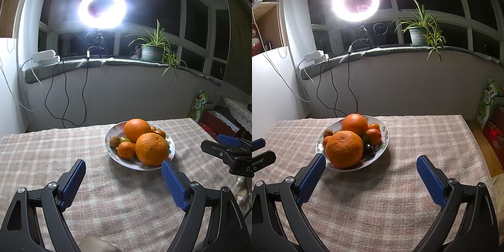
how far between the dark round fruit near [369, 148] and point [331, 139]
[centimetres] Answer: 7.5 centimetres
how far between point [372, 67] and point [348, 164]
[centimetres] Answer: 50.0 centimetres
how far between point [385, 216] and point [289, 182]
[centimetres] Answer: 16.0 centimetres
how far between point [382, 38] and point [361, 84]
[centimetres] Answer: 88.6 centimetres
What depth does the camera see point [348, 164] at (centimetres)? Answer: 19.7 centimetres
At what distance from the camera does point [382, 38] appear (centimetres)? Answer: 106.5 centimetres
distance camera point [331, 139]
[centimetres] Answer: 21.2 centimetres
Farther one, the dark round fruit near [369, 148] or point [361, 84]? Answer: Point [361, 84]
